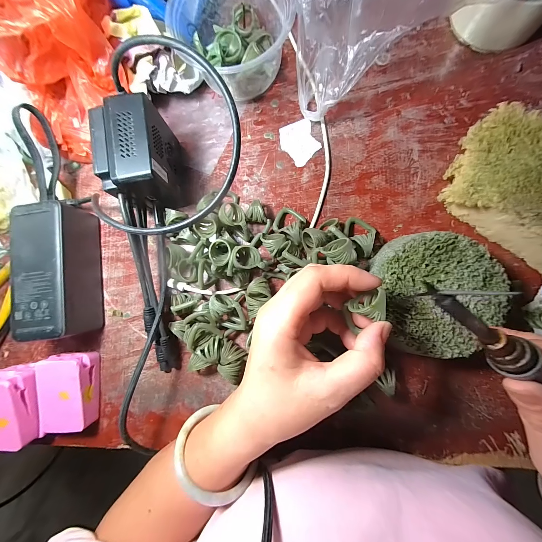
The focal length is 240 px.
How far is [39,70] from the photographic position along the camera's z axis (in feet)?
0.75

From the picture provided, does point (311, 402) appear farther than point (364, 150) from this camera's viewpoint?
No

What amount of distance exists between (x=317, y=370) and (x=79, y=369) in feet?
0.77

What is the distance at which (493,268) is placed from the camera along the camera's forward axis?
0.631 feet

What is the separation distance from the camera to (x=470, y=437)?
0.23 meters

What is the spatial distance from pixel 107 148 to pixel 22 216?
0.12m

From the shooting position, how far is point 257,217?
0.24 meters

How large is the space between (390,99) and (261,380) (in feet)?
0.98

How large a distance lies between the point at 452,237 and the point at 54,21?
1.123ft

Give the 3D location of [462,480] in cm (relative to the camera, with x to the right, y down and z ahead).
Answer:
(13.6, 15.0, 17.4)

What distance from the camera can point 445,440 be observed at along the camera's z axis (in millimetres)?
226

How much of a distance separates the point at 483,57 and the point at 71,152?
1.484ft

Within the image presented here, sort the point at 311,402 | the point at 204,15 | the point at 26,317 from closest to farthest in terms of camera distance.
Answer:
the point at 311,402 < the point at 26,317 < the point at 204,15

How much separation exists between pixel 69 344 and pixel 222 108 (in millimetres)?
314

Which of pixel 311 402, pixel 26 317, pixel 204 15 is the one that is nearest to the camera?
pixel 311 402

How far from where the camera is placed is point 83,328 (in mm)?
245

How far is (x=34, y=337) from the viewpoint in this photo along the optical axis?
219 millimetres

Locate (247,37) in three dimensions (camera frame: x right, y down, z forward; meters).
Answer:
(-0.024, -0.242, 0.252)

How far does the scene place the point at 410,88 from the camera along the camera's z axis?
0.831 feet

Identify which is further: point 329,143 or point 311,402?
point 329,143

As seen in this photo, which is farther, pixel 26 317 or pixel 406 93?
pixel 406 93

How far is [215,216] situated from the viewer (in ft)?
0.75

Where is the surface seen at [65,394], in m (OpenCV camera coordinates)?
(-0.200, 0.120, 0.237)
